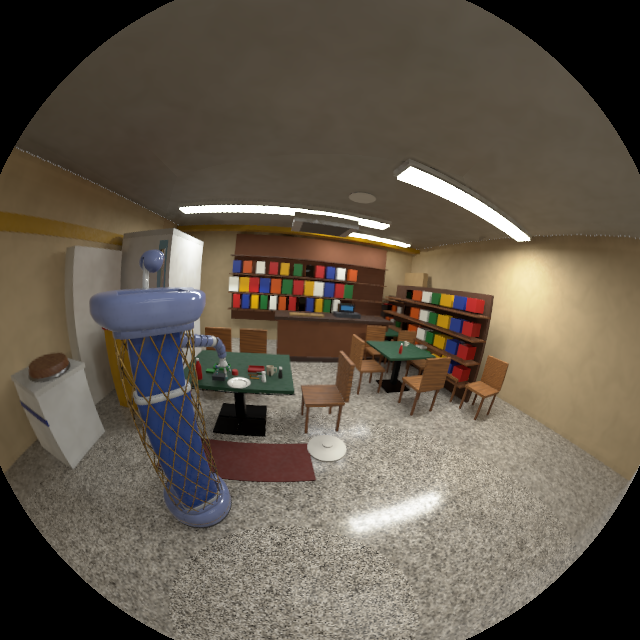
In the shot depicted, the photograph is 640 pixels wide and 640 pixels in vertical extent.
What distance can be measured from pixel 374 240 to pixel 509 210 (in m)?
4.06

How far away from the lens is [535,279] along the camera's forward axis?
7.758ft

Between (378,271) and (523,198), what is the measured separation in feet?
15.80

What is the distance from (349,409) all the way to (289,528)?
2007mm

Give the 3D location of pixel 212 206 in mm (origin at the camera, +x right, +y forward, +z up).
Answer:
(-2049, 3279, 2164)

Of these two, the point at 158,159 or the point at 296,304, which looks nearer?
the point at 158,159

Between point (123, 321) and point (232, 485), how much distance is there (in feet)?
5.56

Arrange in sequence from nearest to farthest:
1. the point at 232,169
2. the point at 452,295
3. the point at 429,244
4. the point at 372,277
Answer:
the point at 232,169
the point at 452,295
the point at 429,244
the point at 372,277

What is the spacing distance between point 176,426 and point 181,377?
0.915 feet

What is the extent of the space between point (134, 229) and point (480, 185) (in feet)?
18.84

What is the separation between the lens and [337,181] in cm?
252.3

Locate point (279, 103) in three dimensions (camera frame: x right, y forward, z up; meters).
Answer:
(-0.322, 1.030, 1.723)

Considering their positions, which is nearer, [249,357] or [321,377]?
[249,357]

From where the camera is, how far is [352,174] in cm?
226.7

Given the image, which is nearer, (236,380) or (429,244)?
(236,380)

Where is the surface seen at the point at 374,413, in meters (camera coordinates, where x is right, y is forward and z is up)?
(0.799, 2.831, -1.370)

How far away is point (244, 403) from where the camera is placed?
231.4cm

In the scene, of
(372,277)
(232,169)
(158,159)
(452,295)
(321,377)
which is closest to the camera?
(158,159)

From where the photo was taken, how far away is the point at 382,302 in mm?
6134

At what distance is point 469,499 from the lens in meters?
1.14

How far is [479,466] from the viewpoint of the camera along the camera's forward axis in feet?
5.03

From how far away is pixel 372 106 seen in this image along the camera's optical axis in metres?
1.00

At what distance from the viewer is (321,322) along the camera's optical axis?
459.3cm
